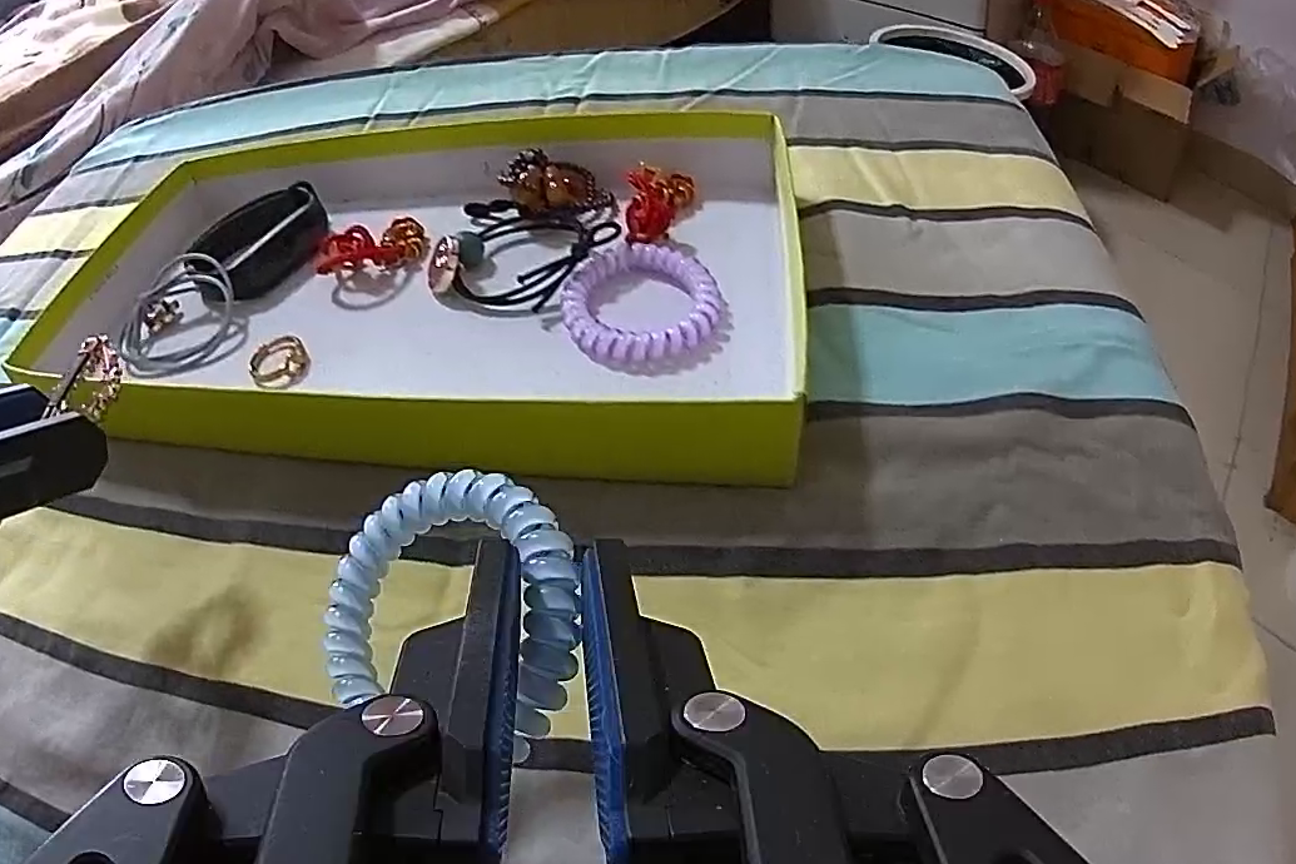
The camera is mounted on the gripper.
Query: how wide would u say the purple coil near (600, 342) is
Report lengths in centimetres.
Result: about 5.2 cm
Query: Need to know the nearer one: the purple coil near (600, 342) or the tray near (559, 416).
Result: the tray
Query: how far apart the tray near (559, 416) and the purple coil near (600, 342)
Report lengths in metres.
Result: about 0.053 m
